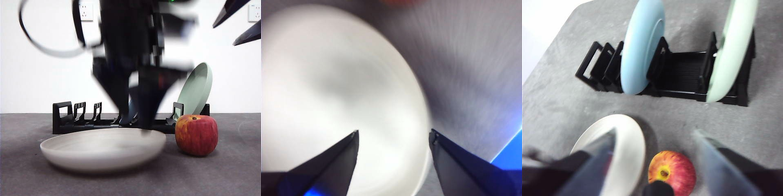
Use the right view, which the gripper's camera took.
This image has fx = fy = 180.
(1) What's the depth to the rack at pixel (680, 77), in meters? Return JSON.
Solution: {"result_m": 0.416}
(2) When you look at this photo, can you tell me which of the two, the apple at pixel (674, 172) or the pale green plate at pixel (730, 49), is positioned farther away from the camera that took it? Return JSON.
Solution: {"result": "apple"}
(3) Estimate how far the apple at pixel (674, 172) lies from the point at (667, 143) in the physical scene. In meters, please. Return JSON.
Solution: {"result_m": 0.099}
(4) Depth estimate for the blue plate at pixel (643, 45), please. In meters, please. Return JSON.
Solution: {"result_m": 0.292}
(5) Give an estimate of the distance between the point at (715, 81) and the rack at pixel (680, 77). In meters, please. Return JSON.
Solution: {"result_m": 0.190}
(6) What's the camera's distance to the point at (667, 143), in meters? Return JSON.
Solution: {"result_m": 0.359}
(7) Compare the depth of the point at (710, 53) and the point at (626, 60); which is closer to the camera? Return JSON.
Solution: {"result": "point at (626, 60)"}
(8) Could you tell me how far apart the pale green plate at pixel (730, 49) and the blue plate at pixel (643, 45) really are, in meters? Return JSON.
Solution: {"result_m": 0.137}
